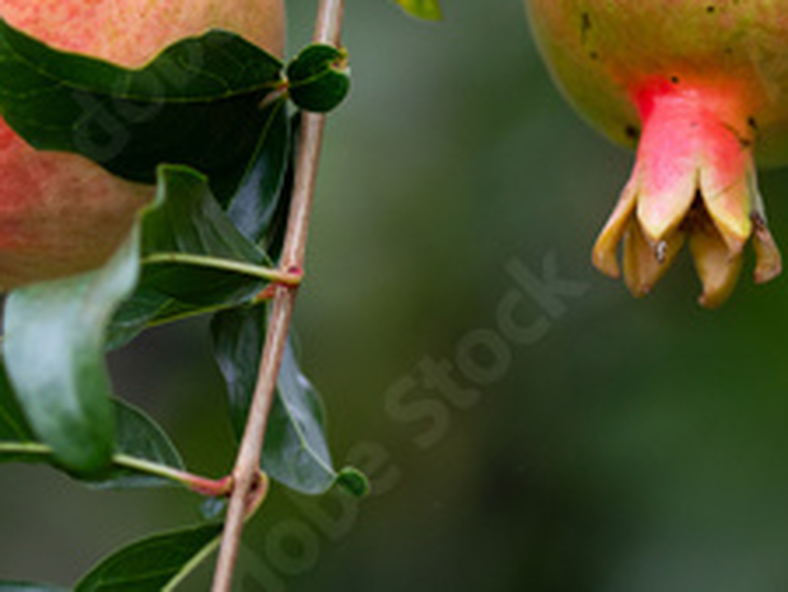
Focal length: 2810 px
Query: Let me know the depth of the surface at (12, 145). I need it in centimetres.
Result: 31.6 cm
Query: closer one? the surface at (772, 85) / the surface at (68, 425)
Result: the surface at (68, 425)
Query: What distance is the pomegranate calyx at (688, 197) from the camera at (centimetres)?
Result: 33.7 cm
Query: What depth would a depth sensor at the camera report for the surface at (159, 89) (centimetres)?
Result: 31.8 cm
